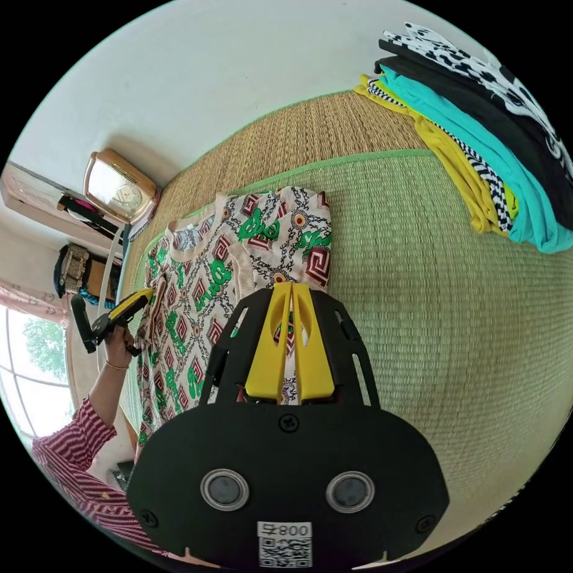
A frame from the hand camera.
Looking at pixel column 380, row 336 and pixel column 276, row 200, the one further back is pixel column 276, row 200.
In this image, the depth of pixel column 369, row 214 is roughly 16.7 centimetres.
The distance from the camera to pixel column 342, row 144 comes out to 19.7 centimetres.
Seen from the camera, pixel column 370, row 339 lies at a depth of 14.7 centimetres.
The estimated depth of pixel column 401, row 377 from the camera is 12.6 centimetres.
The depth of pixel column 309, row 135 is 22.6 centimetres.
Straight-line distance, pixel column 370, row 339 to pixel column 309, row 135: 31.3 centimetres.
